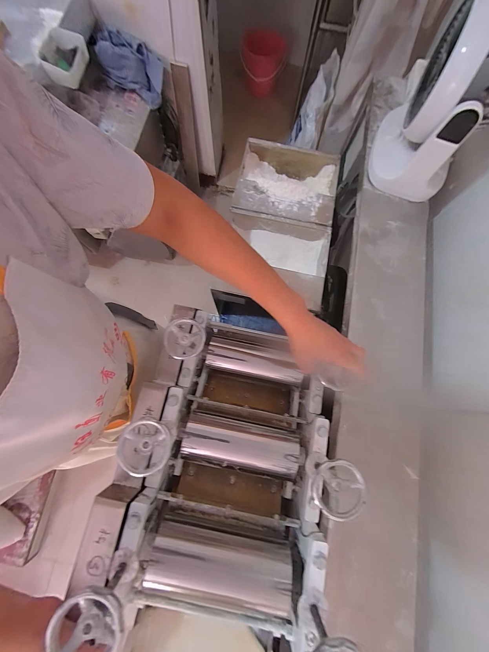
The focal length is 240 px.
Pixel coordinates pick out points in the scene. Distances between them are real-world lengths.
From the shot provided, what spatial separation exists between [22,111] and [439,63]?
67.5 centimetres

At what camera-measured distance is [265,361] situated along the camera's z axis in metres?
0.552

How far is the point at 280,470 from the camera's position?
453 millimetres

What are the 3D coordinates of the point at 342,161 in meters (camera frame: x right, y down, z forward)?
(0.374, -0.630, 0.897)

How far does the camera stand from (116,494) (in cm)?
37.8

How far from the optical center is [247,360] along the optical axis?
0.552 m

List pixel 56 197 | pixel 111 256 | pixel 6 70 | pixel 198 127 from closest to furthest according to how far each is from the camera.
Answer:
pixel 6 70, pixel 56 197, pixel 198 127, pixel 111 256

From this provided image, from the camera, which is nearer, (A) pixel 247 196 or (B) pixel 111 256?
(A) pixel 247 196

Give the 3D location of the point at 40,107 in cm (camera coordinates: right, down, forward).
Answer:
(-16.0, -17.2, 18.5)

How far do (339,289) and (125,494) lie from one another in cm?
84.6

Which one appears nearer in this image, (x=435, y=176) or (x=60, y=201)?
(x=60, y=201)

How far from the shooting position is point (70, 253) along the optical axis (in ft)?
0.972

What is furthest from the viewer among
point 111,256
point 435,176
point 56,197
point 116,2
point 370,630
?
point 111,256

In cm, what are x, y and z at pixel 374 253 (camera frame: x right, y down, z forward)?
(30.0, -16.8, 54.4)

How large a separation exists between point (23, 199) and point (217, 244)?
207mm

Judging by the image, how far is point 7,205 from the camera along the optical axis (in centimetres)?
20.1

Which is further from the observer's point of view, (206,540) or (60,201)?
(206,540)

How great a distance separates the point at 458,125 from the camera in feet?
1.379

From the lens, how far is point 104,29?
3.060 ft

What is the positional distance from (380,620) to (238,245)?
2.122ft

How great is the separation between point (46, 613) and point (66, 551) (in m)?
1.475

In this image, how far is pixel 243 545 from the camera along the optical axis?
405mm

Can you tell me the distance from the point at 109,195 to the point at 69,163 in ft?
0.138
